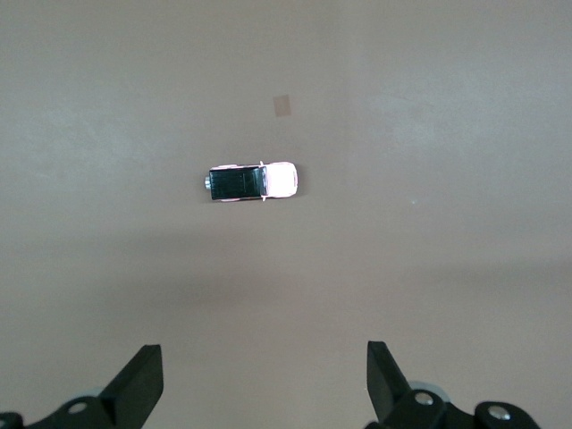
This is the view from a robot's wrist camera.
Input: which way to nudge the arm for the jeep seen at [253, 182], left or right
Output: left
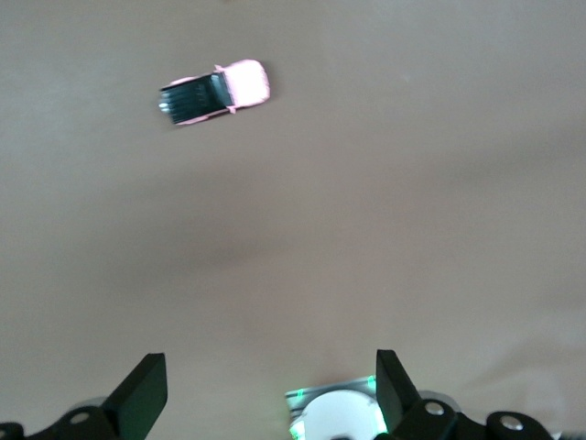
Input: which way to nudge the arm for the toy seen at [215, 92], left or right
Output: left
